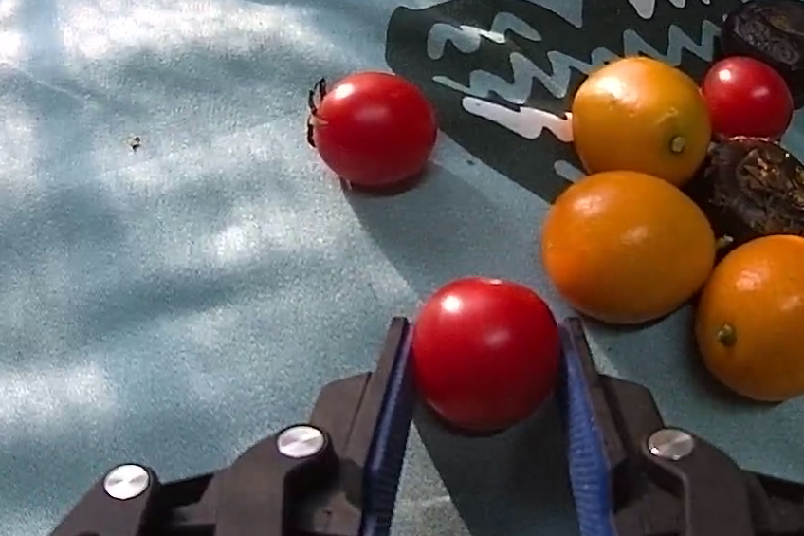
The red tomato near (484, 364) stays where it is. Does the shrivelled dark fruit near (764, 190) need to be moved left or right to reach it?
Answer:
left
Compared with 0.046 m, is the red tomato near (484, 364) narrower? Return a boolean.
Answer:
true
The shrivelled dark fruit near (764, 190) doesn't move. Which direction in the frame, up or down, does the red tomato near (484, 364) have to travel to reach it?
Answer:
up
